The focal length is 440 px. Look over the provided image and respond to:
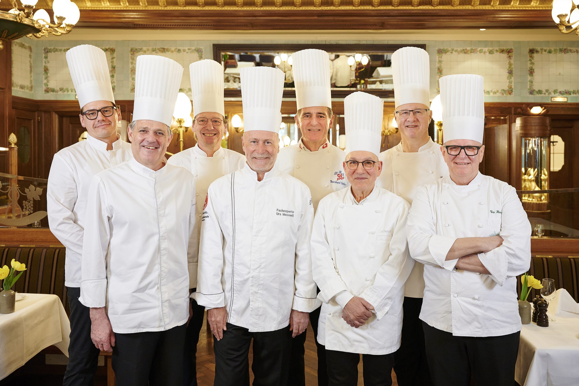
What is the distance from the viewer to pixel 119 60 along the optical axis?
728cm

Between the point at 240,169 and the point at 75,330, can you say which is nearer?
the point at 75,330

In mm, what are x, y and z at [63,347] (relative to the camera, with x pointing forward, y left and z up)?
(2838, 1464, -1001)

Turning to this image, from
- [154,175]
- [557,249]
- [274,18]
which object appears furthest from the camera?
[274,18]

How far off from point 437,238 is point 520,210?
1.20ft

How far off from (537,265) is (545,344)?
1.25m

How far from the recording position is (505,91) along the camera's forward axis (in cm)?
729

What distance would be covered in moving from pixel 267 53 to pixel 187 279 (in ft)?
19.8

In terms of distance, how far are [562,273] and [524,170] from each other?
180 inches

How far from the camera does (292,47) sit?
7281 millimetres

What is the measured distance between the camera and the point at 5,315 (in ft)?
7.85

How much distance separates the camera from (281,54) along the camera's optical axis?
7215mm

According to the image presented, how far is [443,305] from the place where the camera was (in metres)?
1.85

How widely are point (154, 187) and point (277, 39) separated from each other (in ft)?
19.8

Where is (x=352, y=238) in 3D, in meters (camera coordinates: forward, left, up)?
(1.99, -0.29, -0.21)

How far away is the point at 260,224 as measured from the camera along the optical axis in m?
1.95

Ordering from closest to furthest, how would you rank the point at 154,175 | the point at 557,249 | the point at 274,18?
the point at 154,175 → the point at 557,249 → the point at 274,18

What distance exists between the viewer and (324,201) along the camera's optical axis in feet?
6.88

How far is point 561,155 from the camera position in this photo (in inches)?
305

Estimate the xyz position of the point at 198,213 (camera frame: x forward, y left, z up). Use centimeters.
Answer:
(243, 51, -11)

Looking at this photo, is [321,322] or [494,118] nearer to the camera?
[321,322]

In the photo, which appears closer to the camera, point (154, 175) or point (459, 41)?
point (154, 175)

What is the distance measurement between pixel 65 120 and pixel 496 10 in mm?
7155
